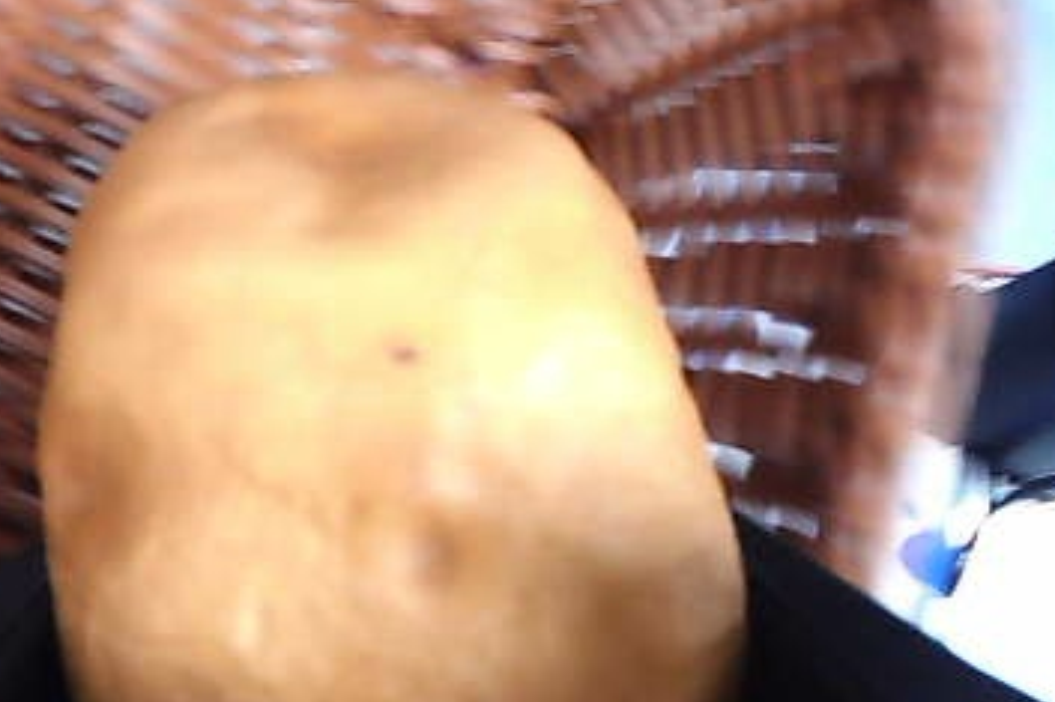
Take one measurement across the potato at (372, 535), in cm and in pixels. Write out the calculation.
Actual size ~ 5.2 cm
Opposite edges: (50, 544), (731, 527)
Apparent size = sqrt((731 - 50)**2 + (544 - 527)**2) = 681 px
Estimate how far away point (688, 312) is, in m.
0.235
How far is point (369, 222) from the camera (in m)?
0.101
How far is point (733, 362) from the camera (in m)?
0.224
